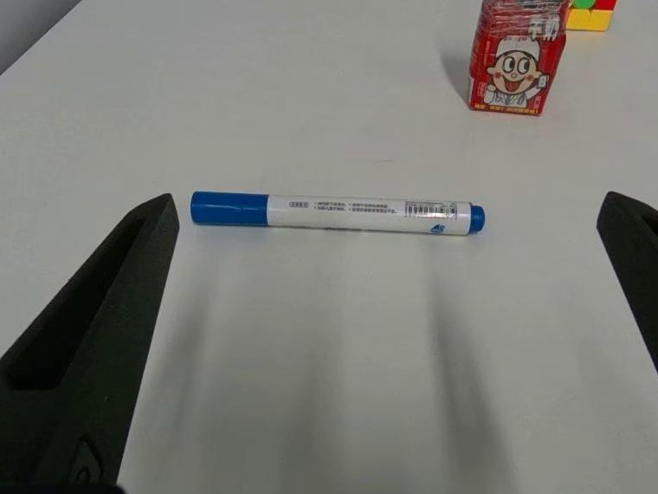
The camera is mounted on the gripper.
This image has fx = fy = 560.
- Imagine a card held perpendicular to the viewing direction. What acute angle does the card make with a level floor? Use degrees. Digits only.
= 48
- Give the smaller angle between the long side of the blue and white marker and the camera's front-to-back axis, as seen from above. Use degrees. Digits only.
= 85
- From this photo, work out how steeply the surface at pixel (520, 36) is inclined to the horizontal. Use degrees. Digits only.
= 84
